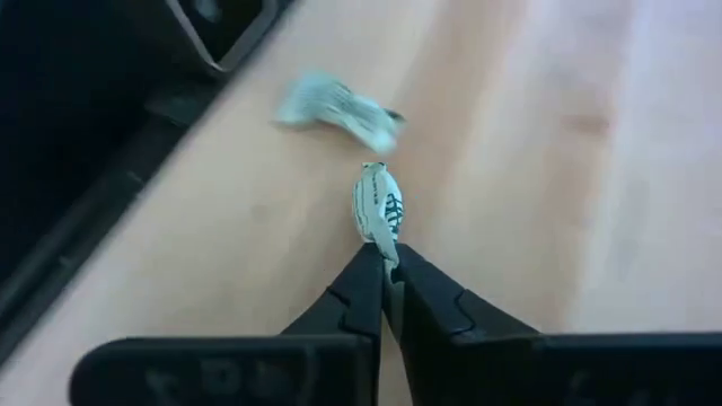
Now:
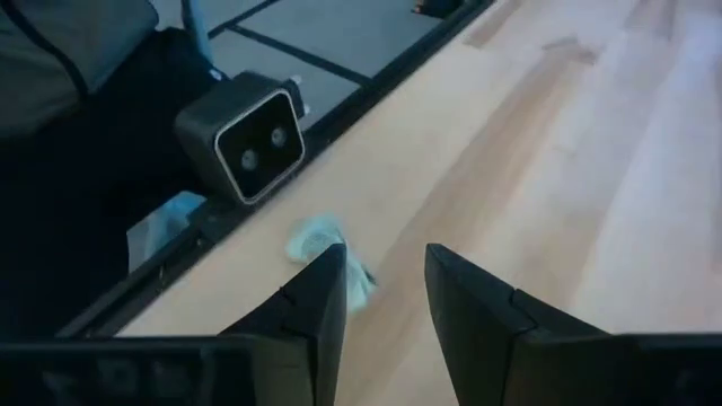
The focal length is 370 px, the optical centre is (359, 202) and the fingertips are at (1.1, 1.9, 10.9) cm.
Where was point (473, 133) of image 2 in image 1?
out of view
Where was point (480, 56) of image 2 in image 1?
out of view
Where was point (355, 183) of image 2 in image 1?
[342, 27]
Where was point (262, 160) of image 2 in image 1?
[223, 7]
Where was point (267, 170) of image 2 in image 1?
[233, 22]
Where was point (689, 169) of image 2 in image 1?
out of view
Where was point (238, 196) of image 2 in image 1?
[206, 61]
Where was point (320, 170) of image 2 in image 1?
[295, 23]
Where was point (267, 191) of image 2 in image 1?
[242, 54]
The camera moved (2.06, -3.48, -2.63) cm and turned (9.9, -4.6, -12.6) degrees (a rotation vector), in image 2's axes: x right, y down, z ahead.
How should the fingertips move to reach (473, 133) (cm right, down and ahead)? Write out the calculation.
Match in image 1: out of view, so can't triangulate
Depth by eye ≈ 21.4 cm
Right of the camera = (x - centre x) × depth / focal length = (473 - 359) × 21.4 / 370 = 6.6 cm
Down from the camera = (y - centre y) × depth / focal length = (133 - 202) × 21.4 / 370 = -4.0 cm
Offset = (right, down, depth) - fingertips = (6.6, -4.0, 21.4) - (1.1, 1.9, 10.9) = (5.5, -5.9, 10.5) cm
Between the fingers? no
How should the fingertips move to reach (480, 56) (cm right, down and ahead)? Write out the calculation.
Match in image 1: out of view, so can't triangulate
Depth by eye ≈ 26.4 cm
Right of the camera = (x - centre x) × depth / focal length = (480 - 359) × 26.4 / 370 = 8.6 cm
Down from the camera = (y - centre y) × depth / focal length = (56 - 202) × 26.4 / 370 = -10.4 cm
Offset = (right, down, depth) - fingertips = (8.6, -10.4, 26.4) - (1.1, 1.9, 10.9) = (7.5, -12.3, 15.5) cm
Between the fingers? no
